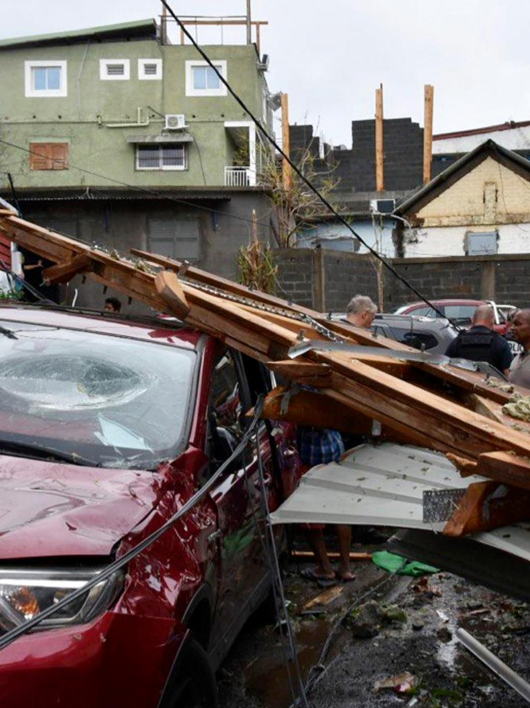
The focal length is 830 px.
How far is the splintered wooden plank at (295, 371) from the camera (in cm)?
318.8
